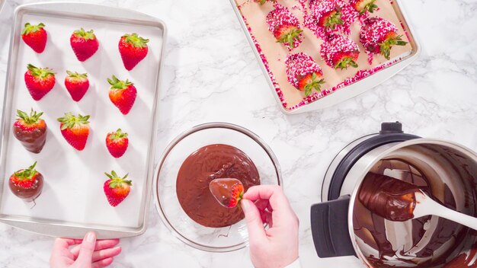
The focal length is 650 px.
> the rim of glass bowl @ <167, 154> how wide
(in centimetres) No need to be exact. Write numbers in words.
nineteen centimetres
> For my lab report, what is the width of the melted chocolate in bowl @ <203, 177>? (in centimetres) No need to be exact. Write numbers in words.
thirteen centimetres
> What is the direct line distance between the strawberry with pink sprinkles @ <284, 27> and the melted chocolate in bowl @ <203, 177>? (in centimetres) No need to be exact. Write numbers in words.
twenty-seven centimetres
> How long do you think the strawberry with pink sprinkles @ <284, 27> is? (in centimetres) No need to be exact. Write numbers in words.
seven centimetres
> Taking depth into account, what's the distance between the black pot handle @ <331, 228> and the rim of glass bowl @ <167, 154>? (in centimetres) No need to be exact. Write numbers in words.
twenty-nine centimetres
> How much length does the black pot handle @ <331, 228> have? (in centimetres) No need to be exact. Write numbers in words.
seven centimetres
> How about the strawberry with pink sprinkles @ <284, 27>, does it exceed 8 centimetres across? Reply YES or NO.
NO
